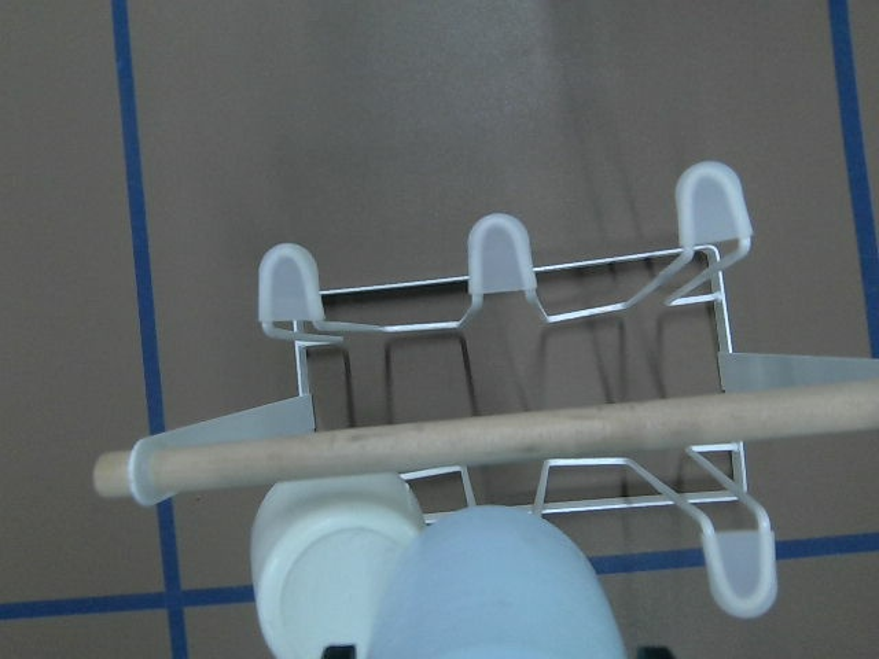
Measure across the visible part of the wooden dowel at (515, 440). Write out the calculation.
True size ≈ 1.3 cm
Opposite edges: (513, 414), (517, 461)
Size in the image = √((517 − 513)² + (461 − 414)²) = 47 px
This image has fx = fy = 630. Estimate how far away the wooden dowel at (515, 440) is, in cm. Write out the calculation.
Depth = focal length × true size ÷ size in the image = 630 × 1.3 ÷ 47 = 17.4 cm
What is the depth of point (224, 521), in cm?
36.4
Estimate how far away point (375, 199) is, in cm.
35.7
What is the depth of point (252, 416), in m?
0.269
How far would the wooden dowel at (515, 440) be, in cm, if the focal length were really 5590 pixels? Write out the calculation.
Depth = focal length × true size ÷ size in the image = 5590 × 1.3 ÷ 47 = 154.6 cm
